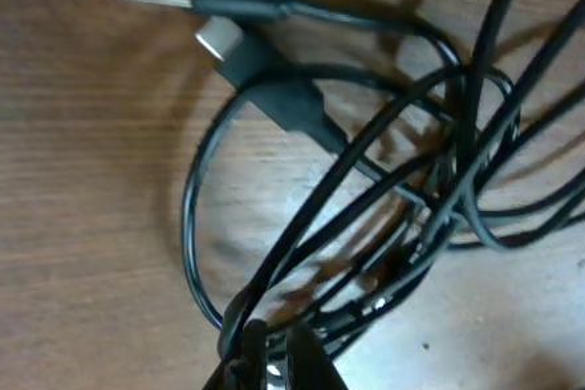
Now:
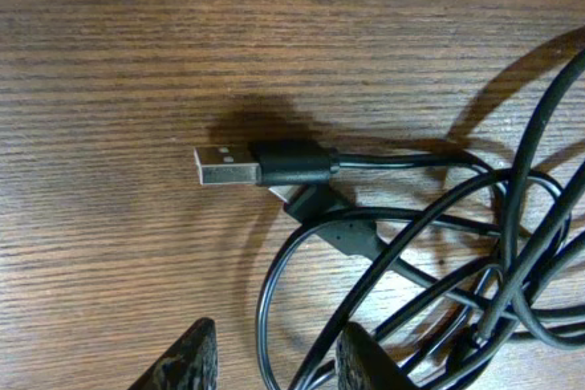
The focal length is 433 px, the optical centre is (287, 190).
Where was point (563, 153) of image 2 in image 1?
[514, 40]
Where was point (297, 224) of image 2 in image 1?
[231, 90]
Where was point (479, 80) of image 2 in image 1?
out of view
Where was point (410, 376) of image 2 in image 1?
[340, 291]
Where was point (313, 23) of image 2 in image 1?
out of view
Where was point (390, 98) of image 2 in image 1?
out of view
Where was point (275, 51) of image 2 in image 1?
out of view
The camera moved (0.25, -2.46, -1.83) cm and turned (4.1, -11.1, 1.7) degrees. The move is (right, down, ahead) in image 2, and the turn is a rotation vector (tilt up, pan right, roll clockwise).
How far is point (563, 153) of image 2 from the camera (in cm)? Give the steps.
Match in image 1: (514, 40)
Lens distortion: small
Without the rotation = (514, 40) rotated by (-4.1, 11.1, -1.7) degrees = (622, 48)
Shift in y = 48 - 153 = -105 px
Pixels from centre = 48 - 190 = -142 px
Depth = (focal length * move down - pixels from centre * move ahead) / shift = (433 * (-2.46) - (-142) * (-1.83)) / (-105) = (-1065.18 - 259.86) / (-105) = -1325.04 / (-105) = 12.6 cm
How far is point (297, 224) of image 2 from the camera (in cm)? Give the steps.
Match in image 1: (231, 90)
Lens distortion: small
Without the rotation = (231, 90) rotated by (-4.1, 11.1, -1.7) degrees = (313, 123)
Shift in y = 123 - 224 = -101 px
Pixels from centre = 123 - 190 = -67 px
Depth = (focal length * move down - pixels from centre * move ahead) / shift = (433 * (-2.46) - (-67) * (-1.83)) / (-101) = (-1065.18 - 122.61) / (-101) = -1187.79 / (-101) = 11.8 cm
